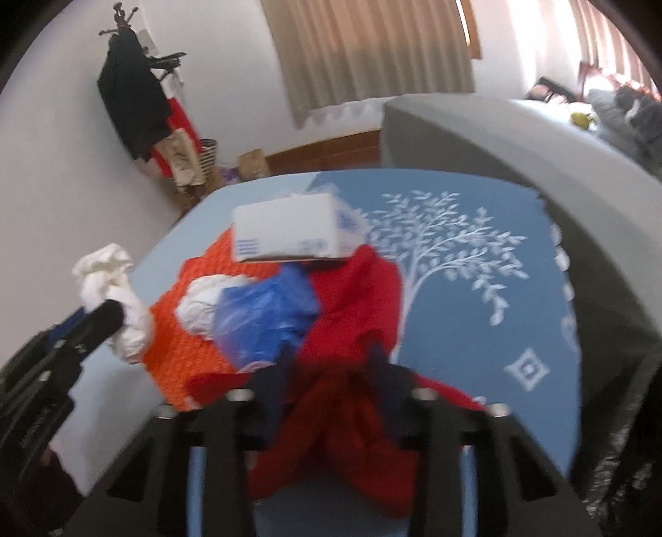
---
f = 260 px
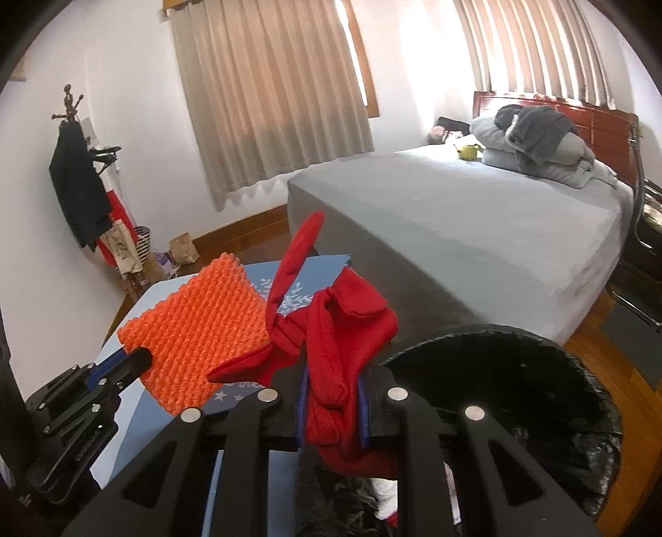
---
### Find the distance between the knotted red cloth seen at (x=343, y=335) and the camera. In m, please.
0.110

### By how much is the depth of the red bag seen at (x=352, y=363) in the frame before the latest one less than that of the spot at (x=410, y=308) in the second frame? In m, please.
0.539

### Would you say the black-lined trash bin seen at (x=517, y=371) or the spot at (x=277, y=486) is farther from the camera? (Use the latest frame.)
black-lined trash bin seen at (x=517, y=371)

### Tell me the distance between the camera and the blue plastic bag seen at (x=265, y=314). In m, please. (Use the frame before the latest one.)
0.119

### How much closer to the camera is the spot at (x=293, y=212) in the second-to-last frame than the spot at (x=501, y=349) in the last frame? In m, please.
0.131

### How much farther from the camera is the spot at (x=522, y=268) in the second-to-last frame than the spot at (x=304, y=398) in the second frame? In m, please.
0.095

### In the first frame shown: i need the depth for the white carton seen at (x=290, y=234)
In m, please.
0.123

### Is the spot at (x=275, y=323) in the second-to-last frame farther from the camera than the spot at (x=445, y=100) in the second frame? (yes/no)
no

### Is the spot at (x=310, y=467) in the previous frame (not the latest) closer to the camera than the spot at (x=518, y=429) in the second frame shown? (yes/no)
yes

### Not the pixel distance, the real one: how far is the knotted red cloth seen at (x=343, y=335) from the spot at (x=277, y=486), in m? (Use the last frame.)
0.202

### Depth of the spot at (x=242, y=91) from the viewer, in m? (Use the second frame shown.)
1.560

